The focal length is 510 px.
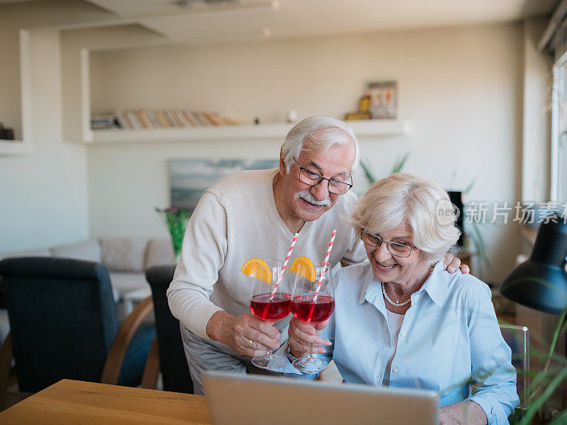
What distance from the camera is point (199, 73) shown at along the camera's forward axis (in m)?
5.87

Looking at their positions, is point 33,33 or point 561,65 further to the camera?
point 33,33

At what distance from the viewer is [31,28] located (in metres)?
5.14

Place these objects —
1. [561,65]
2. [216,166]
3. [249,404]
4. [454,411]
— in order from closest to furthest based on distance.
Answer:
[249,404], [454,411], [561,65], [216,166]

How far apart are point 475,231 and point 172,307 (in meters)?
4.01

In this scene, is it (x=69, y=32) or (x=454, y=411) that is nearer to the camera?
(x=454, y=411)

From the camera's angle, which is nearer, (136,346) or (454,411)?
(454,411)

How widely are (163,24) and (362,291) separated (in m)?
4.18

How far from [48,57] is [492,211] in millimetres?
5058

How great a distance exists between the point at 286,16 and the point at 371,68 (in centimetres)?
112

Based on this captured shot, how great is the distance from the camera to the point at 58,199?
5912mm

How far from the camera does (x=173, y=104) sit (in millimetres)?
5978

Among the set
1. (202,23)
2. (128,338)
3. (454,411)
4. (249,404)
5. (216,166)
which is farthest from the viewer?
(216,166)

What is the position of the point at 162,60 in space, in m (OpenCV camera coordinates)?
(-1.43, -1.78, 6.00)

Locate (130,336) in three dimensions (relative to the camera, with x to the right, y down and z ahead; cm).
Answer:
(-77, 62, 258)

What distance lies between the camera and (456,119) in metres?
5.02

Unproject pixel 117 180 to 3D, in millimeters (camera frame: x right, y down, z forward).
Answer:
(-2018, -388, 6224)

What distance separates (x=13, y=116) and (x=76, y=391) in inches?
186

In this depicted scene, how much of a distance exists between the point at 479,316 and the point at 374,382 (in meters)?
0.34

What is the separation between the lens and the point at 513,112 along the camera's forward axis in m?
4.87

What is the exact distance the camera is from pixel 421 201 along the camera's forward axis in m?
1.43

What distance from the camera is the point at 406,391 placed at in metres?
0.76

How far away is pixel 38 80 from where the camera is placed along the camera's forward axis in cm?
559
